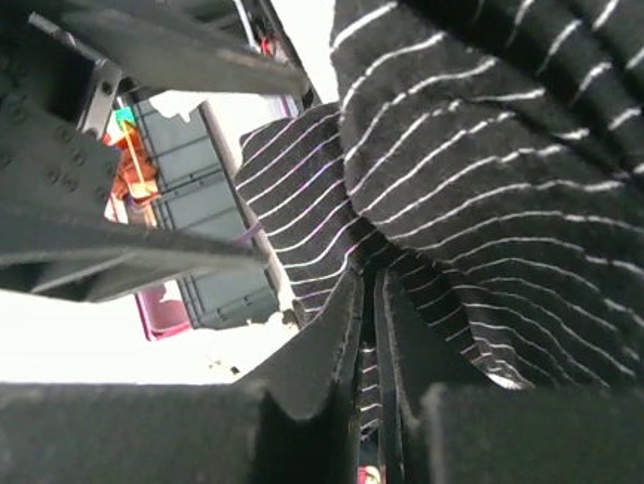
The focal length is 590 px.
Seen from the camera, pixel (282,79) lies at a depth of 19.1 centimetres.
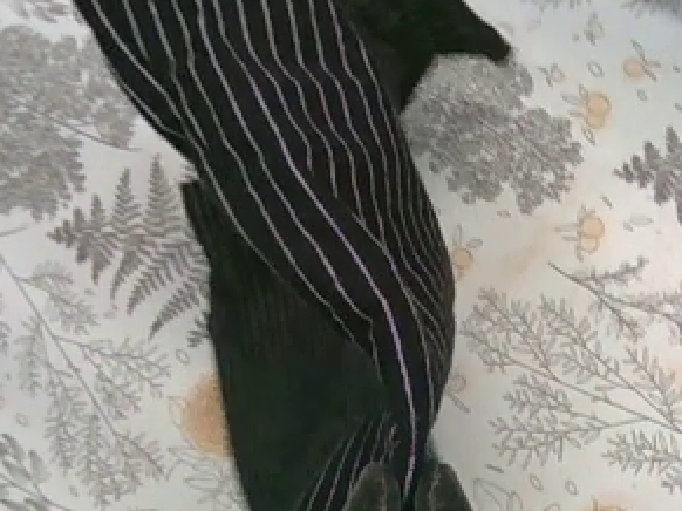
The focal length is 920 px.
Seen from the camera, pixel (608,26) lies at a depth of 44.1 centimetres.
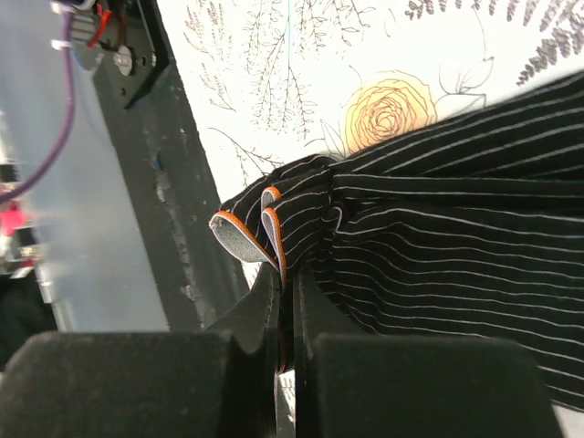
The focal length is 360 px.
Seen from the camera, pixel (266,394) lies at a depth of 5.6 centimetres.
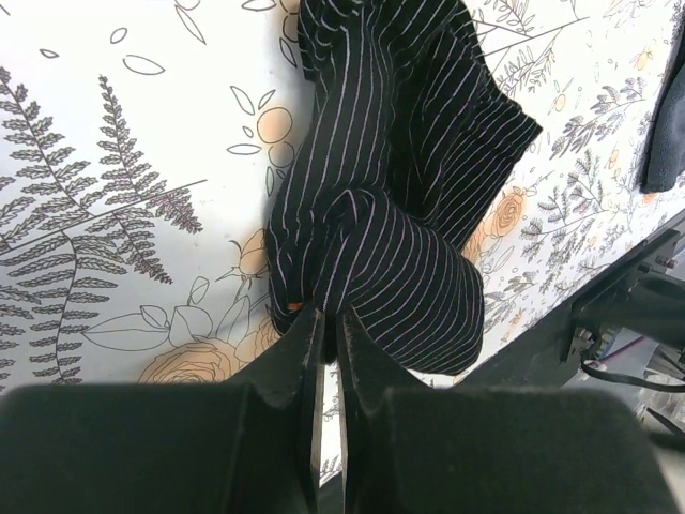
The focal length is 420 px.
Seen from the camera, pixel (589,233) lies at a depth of 31.8 centimetres.
